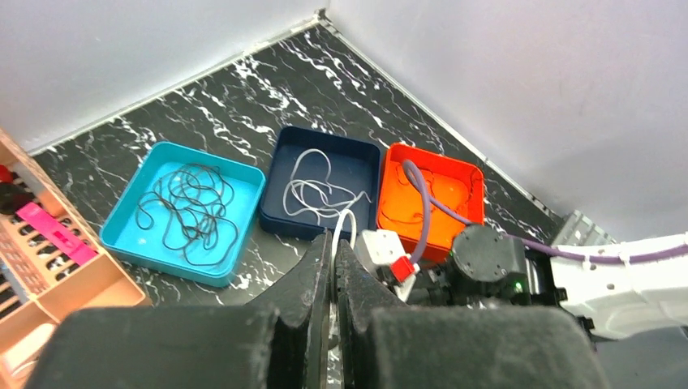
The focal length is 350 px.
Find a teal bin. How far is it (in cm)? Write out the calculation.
Pixel: (144, 235)
Endpoints: (163, 271), (199, 151)
Size in the image = √((199 − 163)² + (271 − 151)²) = 125 px
Real size ≈ 19.6 cm
Distance from the camera = focal length × real size ÷ size in the image = 350 × 19.6 ÷ 125 = 54.9 cm
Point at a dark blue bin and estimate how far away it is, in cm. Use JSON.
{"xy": [354, 156], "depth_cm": 66.8}
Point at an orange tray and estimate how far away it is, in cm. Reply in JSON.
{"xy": [452, 176], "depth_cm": 69.1}
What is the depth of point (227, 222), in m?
0.566
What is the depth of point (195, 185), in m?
0.582
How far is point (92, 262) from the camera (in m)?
0.419
